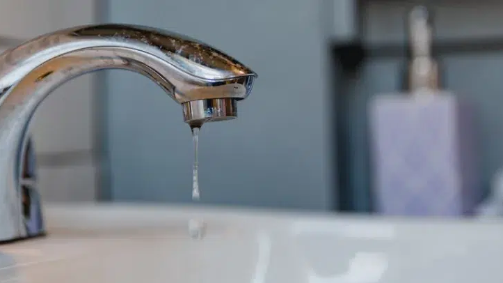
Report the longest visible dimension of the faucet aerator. My estimate is 2.5cm.
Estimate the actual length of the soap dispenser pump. About 15.8cm.
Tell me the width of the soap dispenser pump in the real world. roughly 7.8cm
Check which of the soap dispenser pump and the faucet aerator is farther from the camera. The soap dispenser pump lies farther out.
